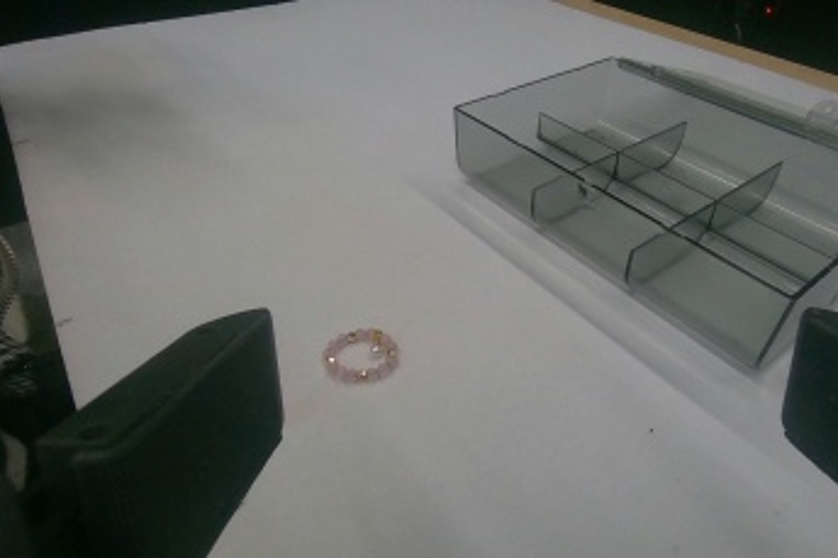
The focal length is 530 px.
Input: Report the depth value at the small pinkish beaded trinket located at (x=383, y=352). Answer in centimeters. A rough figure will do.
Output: 21 centimeters.
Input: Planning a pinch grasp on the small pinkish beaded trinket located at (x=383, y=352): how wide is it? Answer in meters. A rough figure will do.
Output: 0.03 meters.
